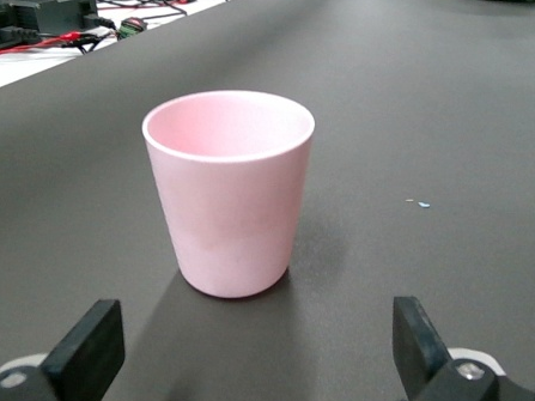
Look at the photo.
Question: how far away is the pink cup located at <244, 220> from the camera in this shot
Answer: Its depth is about 19.6 centimeters.

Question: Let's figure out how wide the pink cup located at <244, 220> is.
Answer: 6.6 centimeters

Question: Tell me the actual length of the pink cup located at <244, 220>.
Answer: It measures roughly 10.0 centimeters.

